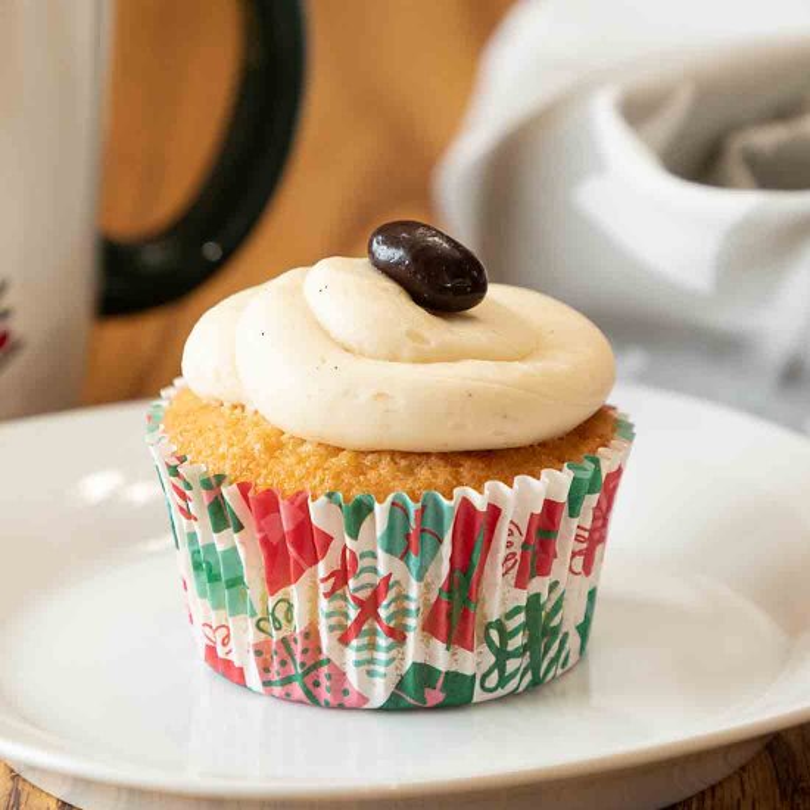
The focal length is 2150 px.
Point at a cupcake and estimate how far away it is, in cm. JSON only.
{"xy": [392, 479], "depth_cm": 30.2}
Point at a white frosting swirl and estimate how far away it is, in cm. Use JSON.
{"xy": [398, 364], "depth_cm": 30.2}
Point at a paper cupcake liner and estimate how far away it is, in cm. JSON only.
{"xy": [391, 582], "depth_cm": 30.7}
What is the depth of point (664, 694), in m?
0.313
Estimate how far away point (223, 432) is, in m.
0.315
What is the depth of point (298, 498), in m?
0.302
